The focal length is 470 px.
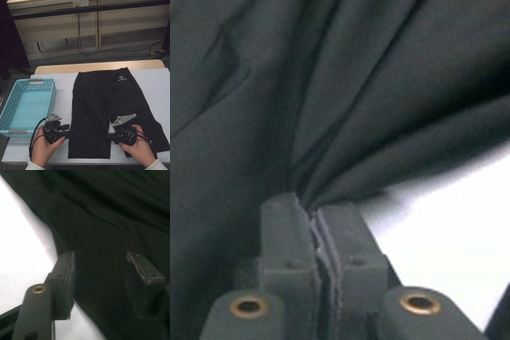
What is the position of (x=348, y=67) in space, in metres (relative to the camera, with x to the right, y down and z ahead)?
(0.002, -0.027, 0.127)

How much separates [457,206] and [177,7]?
114mm

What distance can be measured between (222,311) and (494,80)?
84 millimetres

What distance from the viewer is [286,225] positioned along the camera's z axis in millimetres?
89

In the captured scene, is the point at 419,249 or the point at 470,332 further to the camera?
the point at 419,249

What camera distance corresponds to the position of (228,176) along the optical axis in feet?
0.37

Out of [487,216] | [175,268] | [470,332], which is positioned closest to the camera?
[470,332]

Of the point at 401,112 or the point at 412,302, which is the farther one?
the point at 401,112

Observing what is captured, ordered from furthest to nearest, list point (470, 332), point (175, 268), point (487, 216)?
point (487, 216)
point (175, 268)
point (470, 332)

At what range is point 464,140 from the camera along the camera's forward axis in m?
0.11

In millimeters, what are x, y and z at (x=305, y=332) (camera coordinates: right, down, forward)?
(-6, 27, 75)

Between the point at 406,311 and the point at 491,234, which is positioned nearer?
the point at 406,311

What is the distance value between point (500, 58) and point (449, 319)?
7.1 centimetres

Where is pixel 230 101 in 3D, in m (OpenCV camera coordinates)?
(-0.030, -0.019, 0.127)

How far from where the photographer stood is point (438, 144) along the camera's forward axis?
0.11m

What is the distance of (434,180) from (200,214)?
0.05 m

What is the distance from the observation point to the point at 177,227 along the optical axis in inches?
4.11

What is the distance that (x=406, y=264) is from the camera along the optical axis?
0.345 ft

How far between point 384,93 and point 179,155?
0.05 meters

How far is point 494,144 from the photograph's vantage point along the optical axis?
4.27 inches

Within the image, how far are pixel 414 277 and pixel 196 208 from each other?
0.05 metres

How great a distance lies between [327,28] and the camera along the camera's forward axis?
0.14 metres

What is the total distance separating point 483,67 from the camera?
0.379ft
